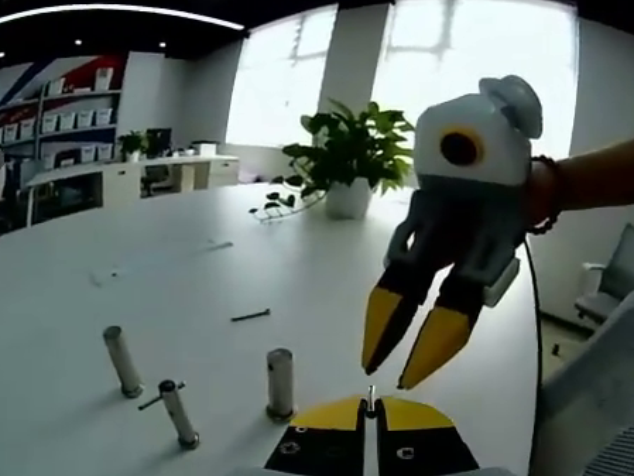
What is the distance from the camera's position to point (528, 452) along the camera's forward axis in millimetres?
160

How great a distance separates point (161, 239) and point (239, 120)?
389.2cm

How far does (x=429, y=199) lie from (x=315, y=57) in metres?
3.564

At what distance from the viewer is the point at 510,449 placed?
16.9 centimetres

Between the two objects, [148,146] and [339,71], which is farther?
[148,146]

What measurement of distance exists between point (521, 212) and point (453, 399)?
0.196 m

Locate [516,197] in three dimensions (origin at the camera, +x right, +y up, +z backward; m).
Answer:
(0.121, 0.028, -0.154)

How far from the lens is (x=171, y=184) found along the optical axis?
11.842 feet

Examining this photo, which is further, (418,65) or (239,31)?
(239,31)

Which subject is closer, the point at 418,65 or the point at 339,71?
the point at 418,65

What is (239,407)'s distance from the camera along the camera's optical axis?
223 mm

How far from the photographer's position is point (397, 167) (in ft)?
2.867

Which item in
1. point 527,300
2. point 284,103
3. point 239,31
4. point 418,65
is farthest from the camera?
point 239,31

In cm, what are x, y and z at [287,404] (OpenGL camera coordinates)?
(-2.8, -13.1, -21.1)

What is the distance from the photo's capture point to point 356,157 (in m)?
0.822

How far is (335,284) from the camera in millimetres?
471

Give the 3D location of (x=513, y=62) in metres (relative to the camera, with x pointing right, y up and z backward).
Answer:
(1.539, 1.537, -1.781)

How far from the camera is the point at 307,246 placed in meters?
0.629

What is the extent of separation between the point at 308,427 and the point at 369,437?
16.2 centimetres

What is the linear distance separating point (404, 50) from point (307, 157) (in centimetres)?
239.5

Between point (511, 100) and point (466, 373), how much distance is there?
0.278 m

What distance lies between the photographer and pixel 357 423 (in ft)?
0.275

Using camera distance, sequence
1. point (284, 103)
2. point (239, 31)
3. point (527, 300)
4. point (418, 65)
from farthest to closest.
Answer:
1. point (239, 31)
2. point (284, 103)
3. point (418, 65)
4. point (527, 300)
